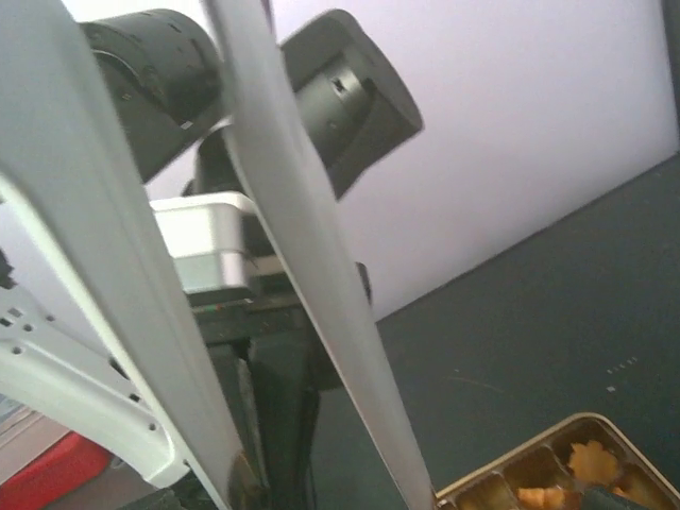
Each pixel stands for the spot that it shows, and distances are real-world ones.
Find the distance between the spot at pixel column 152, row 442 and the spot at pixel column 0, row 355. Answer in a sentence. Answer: From the spot at pixel column 152, row 442 to the spot at pixel column 0, row 355 it is 12.2 centimetres.
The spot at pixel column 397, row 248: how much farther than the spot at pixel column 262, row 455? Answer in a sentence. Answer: How much farther the spot at pixel column 397, row 248 is than the spot at pixel column 262, row 455 from the camera: 55.3 centimetres.
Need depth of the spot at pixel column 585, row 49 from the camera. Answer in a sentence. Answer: Measured from the camera, the spot at pixel column 585, row 49 is 63.8 centimetres away.
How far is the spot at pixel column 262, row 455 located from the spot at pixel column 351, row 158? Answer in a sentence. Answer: Taking depth into account, the spot at pixel column 262, row 455 and the spot at pixel column 351, row 158 are 12.8 centimetres apart.
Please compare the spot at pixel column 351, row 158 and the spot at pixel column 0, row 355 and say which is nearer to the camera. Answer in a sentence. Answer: In the depth comparison of the spot at pixel column 351, row 158 and the spot at pixel column 0, row 355, the closer one is the spot at pixel column 351, row 158.
